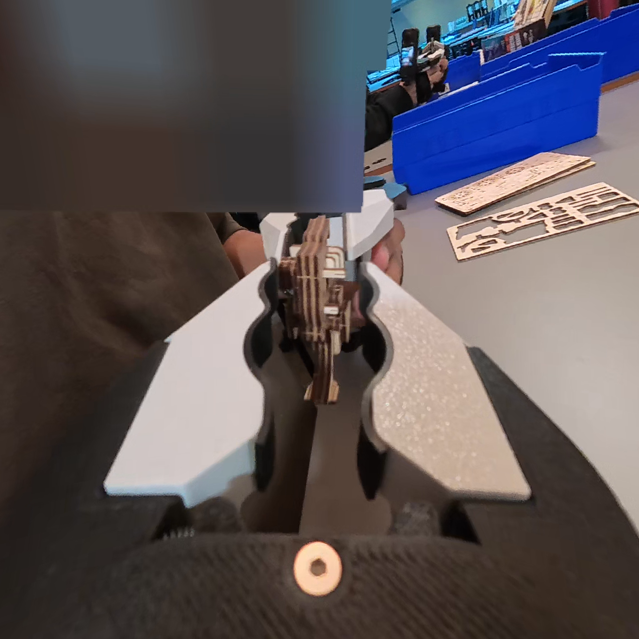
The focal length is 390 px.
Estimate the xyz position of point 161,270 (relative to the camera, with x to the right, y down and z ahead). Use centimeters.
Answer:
(-11.8, -3.8, 29.1)

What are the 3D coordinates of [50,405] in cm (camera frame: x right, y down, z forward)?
(-13.0, 4.1, 19.1)

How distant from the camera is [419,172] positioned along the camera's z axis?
60.0 cm

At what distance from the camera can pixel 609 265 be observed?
30.4 centimetres

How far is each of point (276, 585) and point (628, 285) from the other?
326mm

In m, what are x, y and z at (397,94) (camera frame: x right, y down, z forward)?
(0.219, -0.639, 1.069)

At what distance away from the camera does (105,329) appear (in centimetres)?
23.5

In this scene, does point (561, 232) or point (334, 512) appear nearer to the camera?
point (334, 512)

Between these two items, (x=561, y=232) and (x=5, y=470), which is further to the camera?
(x=561, y=232)

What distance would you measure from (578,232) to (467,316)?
0.14 meters

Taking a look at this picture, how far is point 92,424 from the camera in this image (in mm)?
75

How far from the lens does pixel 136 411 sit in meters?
0.08

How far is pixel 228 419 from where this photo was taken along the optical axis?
0.248ft

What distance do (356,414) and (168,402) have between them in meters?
0.21

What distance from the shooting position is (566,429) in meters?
0.21

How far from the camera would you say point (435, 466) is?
68 mm

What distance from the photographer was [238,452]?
0.229 ft

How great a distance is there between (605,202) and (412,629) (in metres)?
0.46

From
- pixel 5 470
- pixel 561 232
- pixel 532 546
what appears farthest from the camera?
pixel 561 232

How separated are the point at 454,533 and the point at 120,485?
5.6 centimetres

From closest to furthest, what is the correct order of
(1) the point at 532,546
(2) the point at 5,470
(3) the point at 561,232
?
(1) the point at 532,546 < (2) the point at 5,470 < (3) the point at 561,232

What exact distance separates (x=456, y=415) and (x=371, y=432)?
0.02 metres
